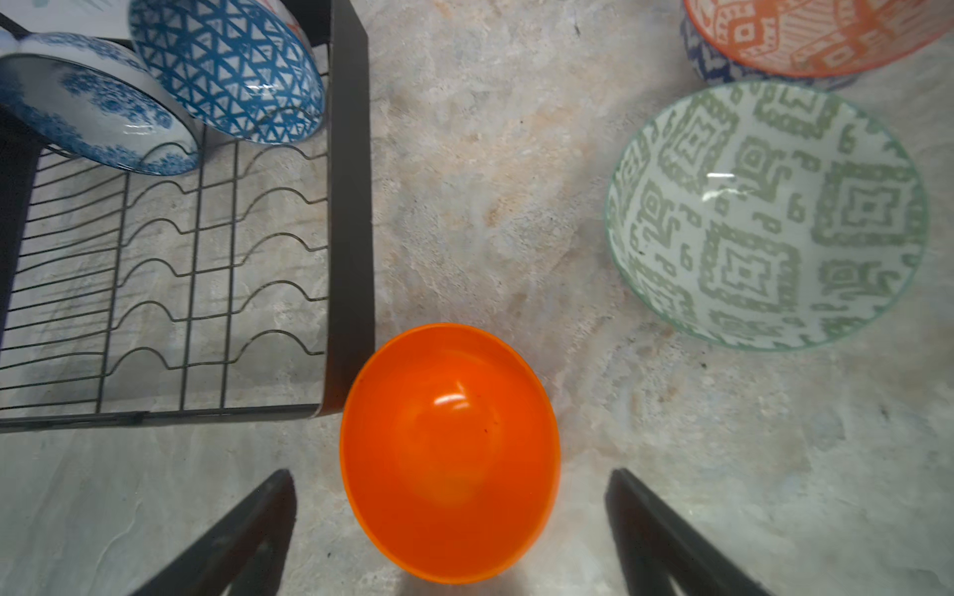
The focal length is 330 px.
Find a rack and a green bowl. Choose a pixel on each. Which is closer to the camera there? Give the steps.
Rack: pixel (351, 206), depth ≈ 21.2 cm
Green bowl: pixel (764, 216), depth ≈ 18.1 cm
Depths: 18.1 < 21.2
Closer: green bowl
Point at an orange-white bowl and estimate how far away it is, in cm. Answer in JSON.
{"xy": [815, 36], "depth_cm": 19.4}
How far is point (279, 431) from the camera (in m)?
0.25
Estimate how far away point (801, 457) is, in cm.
17.2
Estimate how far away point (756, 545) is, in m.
0.17
